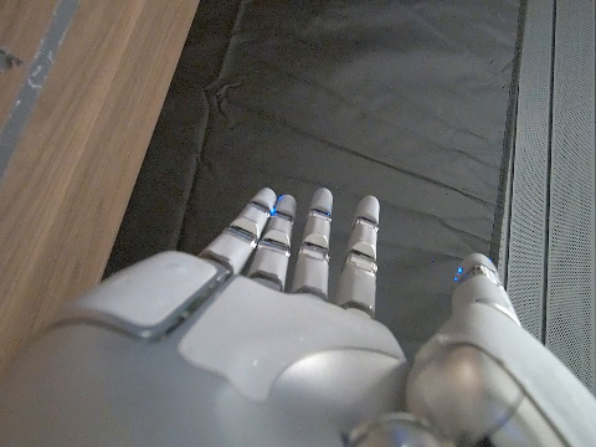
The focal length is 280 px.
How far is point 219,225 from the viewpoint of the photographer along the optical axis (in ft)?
1.748

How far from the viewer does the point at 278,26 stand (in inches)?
23.84

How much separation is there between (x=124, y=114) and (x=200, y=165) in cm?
14.6

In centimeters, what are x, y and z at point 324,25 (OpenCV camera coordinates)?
(6.4, -41.2, 63.4)

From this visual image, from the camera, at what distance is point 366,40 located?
66.0 cm

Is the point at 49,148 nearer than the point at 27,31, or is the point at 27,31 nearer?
the point at 27,31

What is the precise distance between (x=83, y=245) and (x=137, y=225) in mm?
117

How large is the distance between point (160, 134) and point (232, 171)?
130mm

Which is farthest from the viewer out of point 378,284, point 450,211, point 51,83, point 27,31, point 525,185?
point 525,185

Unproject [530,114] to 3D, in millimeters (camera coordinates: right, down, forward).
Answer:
(1293, -559, 1395)

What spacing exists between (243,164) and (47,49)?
317 millimetres

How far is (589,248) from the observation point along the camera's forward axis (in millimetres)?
1009

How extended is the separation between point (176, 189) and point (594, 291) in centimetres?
149.3

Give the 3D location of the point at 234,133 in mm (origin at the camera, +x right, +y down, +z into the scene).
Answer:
(-118, -159, 557)

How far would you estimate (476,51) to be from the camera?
75.7cm

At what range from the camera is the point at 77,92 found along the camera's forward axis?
11.93 inches

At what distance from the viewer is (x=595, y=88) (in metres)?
1.177

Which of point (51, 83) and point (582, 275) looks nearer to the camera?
point (51, 83)

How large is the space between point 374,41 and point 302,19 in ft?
0.594

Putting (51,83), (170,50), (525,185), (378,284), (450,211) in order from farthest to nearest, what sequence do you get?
(525,185) → (450,211) → (378,284) → (170,50) → (51,83)

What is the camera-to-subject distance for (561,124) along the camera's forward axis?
1.254 meters

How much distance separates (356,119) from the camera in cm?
63.1

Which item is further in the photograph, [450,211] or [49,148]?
[450,211]
